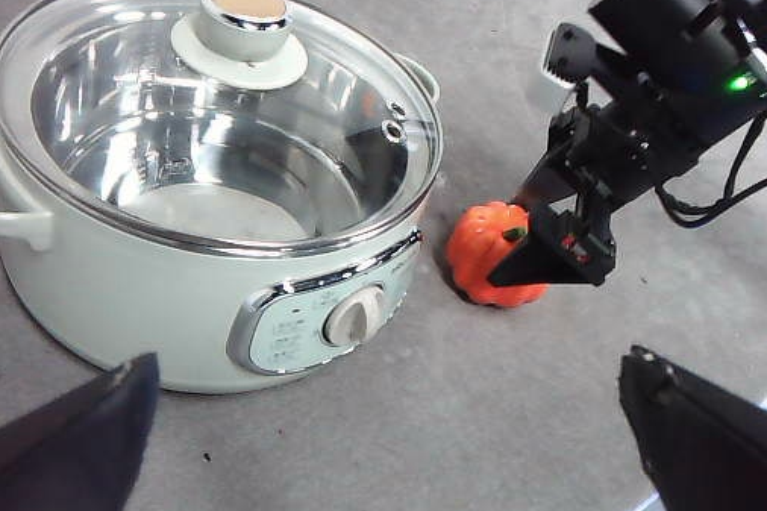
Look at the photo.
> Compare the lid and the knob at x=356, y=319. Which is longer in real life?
The lid
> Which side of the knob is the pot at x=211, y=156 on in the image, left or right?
Left
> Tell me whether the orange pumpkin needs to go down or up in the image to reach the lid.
Up
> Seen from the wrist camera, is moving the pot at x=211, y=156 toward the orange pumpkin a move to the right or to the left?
Right
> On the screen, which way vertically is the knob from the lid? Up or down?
Down
